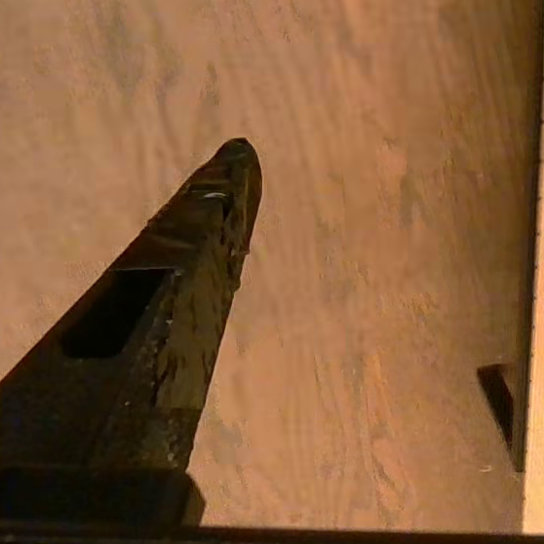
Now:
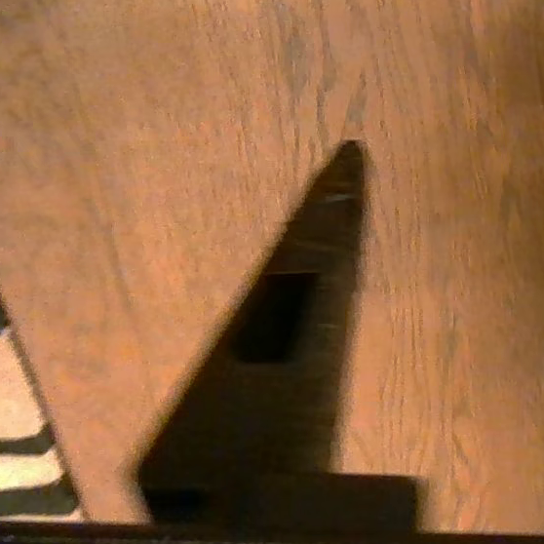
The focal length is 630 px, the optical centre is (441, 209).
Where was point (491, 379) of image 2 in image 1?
[411, 399]
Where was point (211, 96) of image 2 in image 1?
[19, 99]
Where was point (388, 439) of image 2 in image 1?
[299, 467]
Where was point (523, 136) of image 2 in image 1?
[419, 129]
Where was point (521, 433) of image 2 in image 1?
[450, 451]
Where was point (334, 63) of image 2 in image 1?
[173, 53]
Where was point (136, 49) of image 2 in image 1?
out of view
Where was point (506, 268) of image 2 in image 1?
[415, 279]
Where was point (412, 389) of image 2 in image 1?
[320, 415]
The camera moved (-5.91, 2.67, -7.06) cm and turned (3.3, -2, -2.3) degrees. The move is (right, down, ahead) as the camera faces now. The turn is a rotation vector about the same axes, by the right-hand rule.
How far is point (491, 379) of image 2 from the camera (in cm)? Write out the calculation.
In image 1: (411, 399)
Lens distortion: small
Without the rotation = (411, 399) rotated by (-3.3, 2, 2.3) degrees = (424, 438)
Parallax in x = 424 - 491 = -67 px
Pixels from centre = 424 - 441 = -17 px
Depth = (focal length × move right - pixels from centre × move ahead) / parallax = (630 × (-5.91) - (-17) × (-7.06)) / (-67) = (-3723.3 - 120.02) / (-67) = -3843.32 / (-67) = 57.4 cm
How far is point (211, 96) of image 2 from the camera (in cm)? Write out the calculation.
In image 1: (19, 99)
Lens distortion: small
Without the rotation = (19, 99) rotated by (-3.3, 2, 2.3) degrees = (58, 122)
Parallax in x = 58 - 211 = -153 px
Pixels from centre = 58 - 441 = -383 px
Depth = (focal length × move right - pixels from centre × move ahead) / parallax = (630 × (-5.91) - (-383) × (-7.06)) / (-153) = (-3723.3 - 2703.98) / (-153) = -6427.28 / (-153) = 42.0 cm
